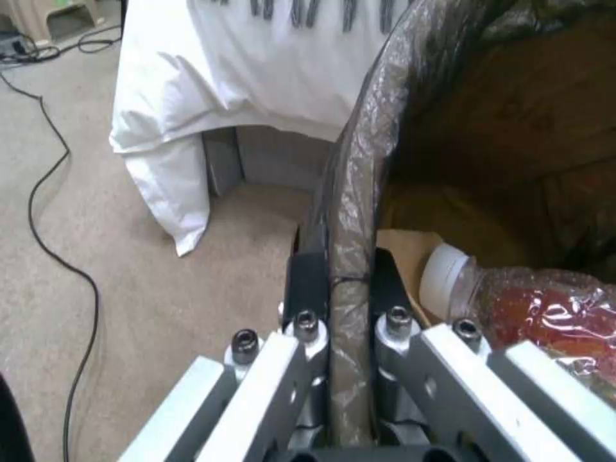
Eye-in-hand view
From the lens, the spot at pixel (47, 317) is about 0.650 metres away.
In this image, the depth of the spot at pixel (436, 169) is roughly 0.249 metres.
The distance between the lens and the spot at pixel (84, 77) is 1.263 metres.
